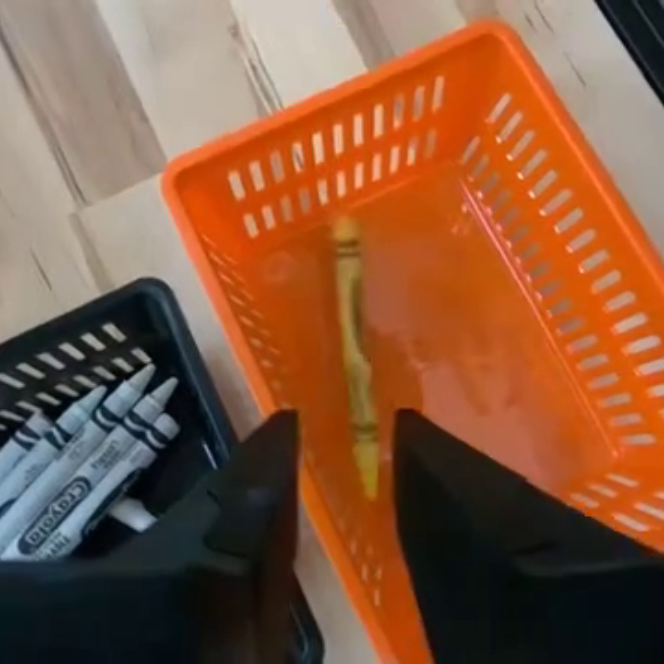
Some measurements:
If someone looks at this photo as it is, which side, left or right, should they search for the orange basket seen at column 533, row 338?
right
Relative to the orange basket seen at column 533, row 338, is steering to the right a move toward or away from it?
toward
